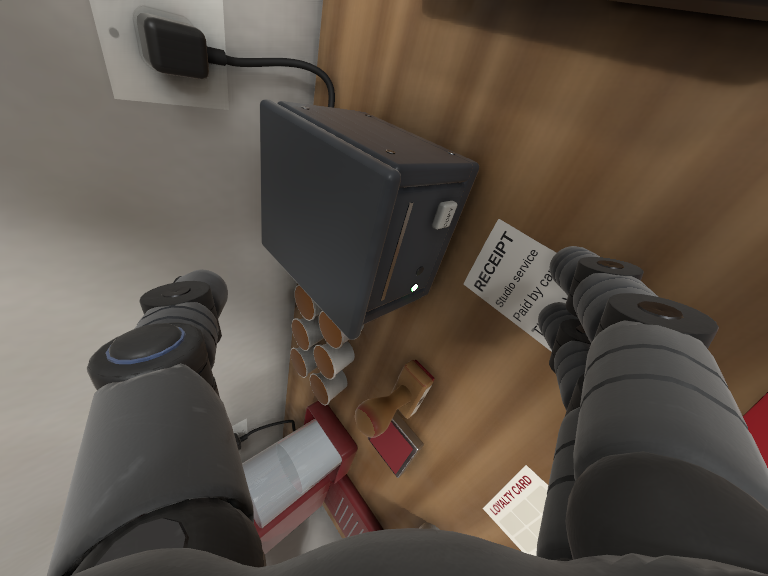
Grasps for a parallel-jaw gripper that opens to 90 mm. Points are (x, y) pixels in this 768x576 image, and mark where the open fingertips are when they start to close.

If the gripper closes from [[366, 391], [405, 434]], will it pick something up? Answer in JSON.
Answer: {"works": true}

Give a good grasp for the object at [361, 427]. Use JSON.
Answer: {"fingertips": [[367, 389], [404, 432]]}

